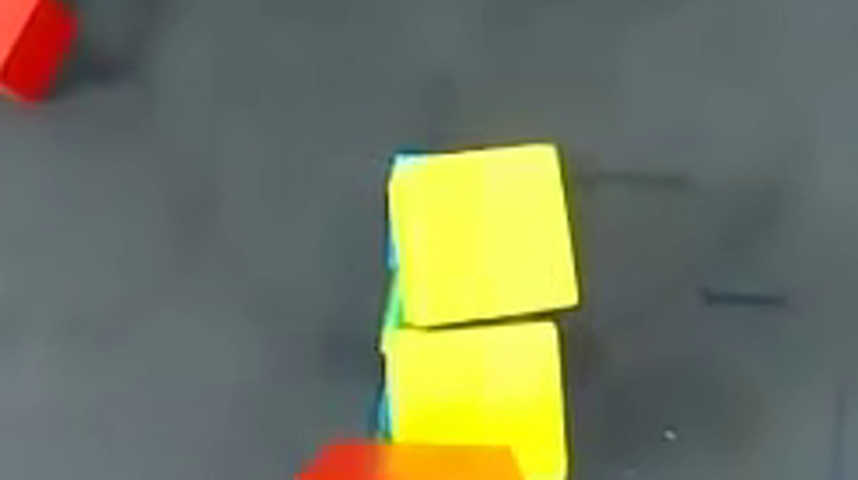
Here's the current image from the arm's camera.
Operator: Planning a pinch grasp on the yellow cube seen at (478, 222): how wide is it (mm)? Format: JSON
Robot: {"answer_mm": 31}
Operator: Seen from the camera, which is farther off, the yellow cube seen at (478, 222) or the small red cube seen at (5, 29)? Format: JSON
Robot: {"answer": "small red cube"}
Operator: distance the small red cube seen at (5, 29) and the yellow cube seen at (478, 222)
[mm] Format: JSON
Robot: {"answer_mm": 152}
